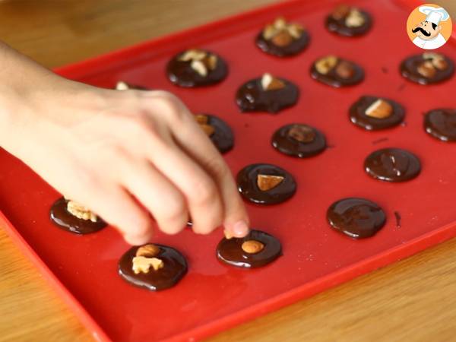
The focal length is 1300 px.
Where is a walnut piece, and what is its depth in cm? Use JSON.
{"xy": [146, 264], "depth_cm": 84.4}
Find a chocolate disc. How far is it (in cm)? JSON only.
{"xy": [153, 275], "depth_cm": 84.1}
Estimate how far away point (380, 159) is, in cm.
92.9
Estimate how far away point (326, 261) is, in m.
0.853
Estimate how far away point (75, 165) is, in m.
0.759
